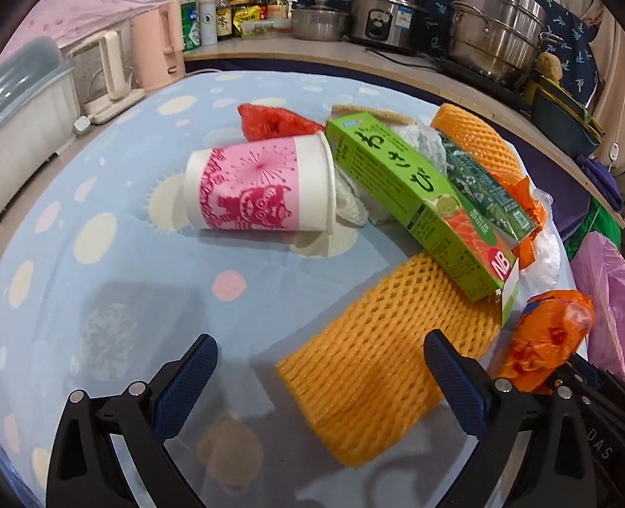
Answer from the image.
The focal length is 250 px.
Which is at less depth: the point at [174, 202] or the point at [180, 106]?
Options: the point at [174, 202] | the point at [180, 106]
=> the point at [174, 202]
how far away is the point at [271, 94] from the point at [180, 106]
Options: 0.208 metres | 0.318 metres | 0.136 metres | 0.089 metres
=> 0.136 metres
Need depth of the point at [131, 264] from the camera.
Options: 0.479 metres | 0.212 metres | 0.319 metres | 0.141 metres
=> 0.141 metres
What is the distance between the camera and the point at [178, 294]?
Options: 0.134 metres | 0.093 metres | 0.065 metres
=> 0.134 metres
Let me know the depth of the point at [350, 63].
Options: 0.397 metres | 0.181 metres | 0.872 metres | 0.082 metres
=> 0.397 metres
